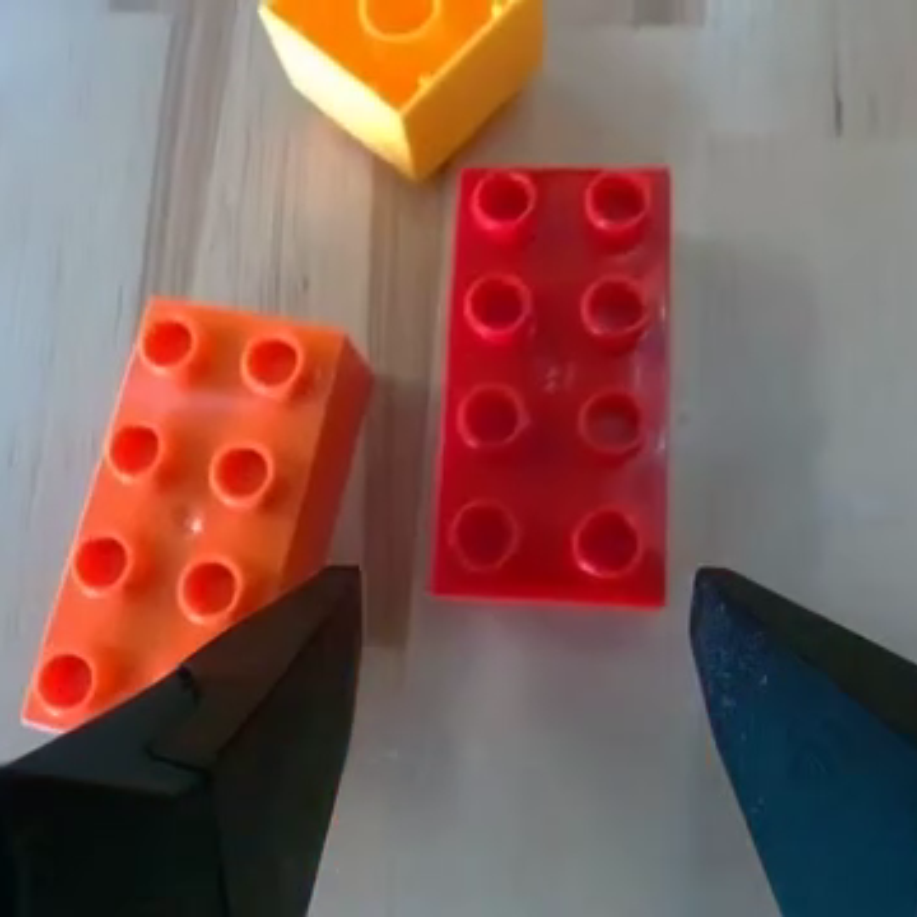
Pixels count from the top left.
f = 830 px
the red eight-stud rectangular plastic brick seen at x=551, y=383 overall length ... 6.1 cm
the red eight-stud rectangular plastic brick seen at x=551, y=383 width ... 3.0 cm
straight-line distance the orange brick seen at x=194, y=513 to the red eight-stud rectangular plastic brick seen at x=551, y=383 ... 5.2 cm
